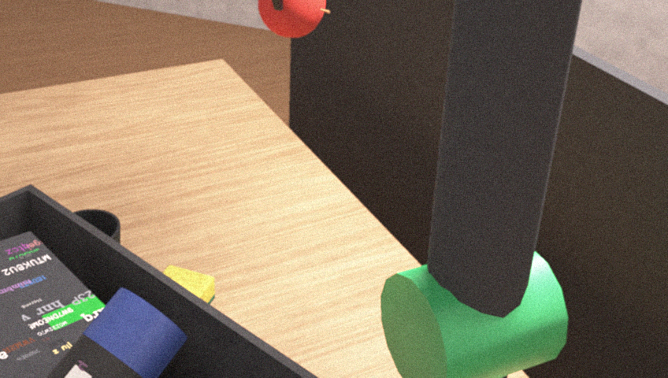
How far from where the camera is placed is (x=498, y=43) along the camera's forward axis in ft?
1.531

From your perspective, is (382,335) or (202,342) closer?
(202,342)

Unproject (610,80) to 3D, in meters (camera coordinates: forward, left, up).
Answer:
(0.797, -0.291, 0.114)

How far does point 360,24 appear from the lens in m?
1.236

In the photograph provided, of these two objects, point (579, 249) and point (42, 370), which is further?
point (579, 249)

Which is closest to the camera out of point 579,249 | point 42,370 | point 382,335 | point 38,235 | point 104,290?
point 42,370

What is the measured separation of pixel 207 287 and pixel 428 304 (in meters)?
0.350

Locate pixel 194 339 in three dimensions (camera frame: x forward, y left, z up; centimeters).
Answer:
(63.8, 11.8, -12.7)

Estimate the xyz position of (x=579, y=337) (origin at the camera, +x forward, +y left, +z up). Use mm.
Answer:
(931, -302, -183)

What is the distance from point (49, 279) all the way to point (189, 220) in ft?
1.224

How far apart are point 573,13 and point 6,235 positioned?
560mm

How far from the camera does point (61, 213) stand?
707 mm

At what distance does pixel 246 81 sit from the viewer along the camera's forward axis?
9.577ft

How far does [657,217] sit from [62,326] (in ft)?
1.914

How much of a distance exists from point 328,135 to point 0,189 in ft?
1.997

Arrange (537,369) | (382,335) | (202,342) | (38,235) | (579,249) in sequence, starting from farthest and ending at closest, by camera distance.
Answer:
(537,369) > (579,249) > (382,335) > (38,235) > (202,342)

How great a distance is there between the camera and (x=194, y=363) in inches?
25.81

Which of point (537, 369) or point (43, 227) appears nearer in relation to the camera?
point (43, 227)

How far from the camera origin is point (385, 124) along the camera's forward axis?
1235mm

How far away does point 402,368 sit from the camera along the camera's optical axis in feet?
2.053

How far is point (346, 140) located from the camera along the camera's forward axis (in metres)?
1.372

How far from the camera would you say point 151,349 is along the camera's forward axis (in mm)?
510

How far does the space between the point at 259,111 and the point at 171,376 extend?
0.640m
